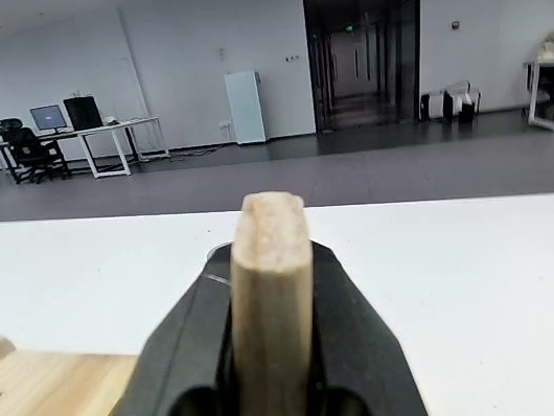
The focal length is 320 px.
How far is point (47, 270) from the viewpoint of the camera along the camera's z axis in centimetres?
37.5

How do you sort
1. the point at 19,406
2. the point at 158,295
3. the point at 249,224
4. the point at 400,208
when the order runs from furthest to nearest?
the point at 400,208
the point at 158,295
the point at 19,406
the point at 249,224

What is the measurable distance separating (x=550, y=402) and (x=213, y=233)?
335 millimetres

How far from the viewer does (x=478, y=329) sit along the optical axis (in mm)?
198

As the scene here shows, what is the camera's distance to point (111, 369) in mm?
175

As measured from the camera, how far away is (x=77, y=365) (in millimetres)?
181

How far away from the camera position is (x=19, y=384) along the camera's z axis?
0.568ft

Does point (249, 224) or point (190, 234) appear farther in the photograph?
point (190, 234)

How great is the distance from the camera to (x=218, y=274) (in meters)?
0.07

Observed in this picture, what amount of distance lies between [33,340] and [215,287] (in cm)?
27.1

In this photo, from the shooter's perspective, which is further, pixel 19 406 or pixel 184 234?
pixel 184 234

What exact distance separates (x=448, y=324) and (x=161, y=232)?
0.35 meters

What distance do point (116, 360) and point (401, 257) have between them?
0.775 feet

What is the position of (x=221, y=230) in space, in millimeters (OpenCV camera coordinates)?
(-72, 29, 407)

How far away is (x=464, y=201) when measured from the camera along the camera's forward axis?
37.9 cm

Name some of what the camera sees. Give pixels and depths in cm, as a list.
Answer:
- crossbar (270,270): 5.6 cm

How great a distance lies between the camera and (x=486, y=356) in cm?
17.8

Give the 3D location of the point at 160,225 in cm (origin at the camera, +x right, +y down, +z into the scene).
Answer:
(-16.8, 2.5, 45.7)
